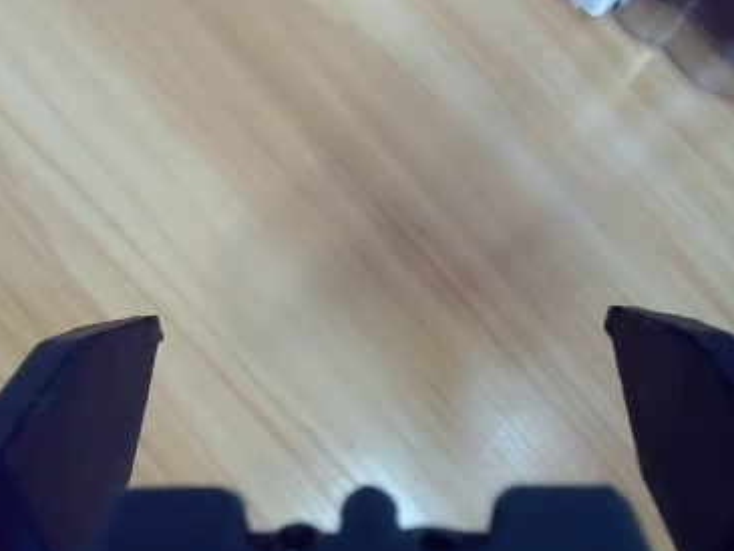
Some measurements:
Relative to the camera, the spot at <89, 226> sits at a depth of 23.0 cm.
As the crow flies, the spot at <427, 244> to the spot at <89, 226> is 12.8 cm.
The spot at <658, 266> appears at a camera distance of 20.9 cm.
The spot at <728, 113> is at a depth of 21.0 cm.
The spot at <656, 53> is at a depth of 21.3 cm.
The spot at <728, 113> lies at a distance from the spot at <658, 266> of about 5.6 cm.
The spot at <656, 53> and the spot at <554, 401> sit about 12.4 cm from each other.
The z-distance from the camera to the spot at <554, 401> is 20.9 cm.
